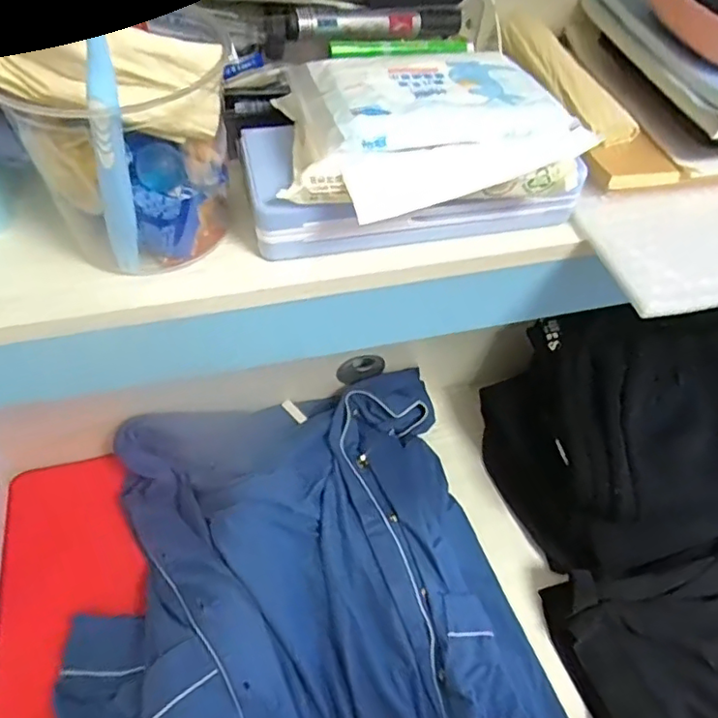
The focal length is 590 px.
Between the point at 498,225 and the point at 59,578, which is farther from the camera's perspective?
the point at 59,578

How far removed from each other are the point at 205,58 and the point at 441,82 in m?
0.133

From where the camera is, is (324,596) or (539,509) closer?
(324,596)

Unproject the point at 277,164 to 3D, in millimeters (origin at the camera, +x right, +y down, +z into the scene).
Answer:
(-46, -110, 332)

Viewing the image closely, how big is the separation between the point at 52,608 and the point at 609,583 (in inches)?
25.08

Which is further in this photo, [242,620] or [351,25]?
[242,620]

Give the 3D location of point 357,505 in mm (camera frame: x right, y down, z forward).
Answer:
(-2, 177, 708)

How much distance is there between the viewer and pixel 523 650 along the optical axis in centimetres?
66.2

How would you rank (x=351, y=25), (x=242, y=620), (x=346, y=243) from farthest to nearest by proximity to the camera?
(x=242, y=620), (x=351, y=25), (x=346, y=243)

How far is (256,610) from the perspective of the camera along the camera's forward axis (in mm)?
623

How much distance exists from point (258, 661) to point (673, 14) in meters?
0.667

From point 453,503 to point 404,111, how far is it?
546 mm

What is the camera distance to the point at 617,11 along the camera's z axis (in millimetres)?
447

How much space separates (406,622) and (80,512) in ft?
1.403

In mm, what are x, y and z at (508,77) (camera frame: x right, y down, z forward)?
(88, -165, 344)

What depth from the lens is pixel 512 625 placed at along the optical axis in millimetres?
671

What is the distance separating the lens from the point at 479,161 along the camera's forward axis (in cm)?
31.1

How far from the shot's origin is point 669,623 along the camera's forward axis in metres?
0.664

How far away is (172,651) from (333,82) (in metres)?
0.545

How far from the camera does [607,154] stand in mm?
395

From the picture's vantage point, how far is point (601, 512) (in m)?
0.651

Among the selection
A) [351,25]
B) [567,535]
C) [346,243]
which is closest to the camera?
[346,243]

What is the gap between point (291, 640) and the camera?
627mm
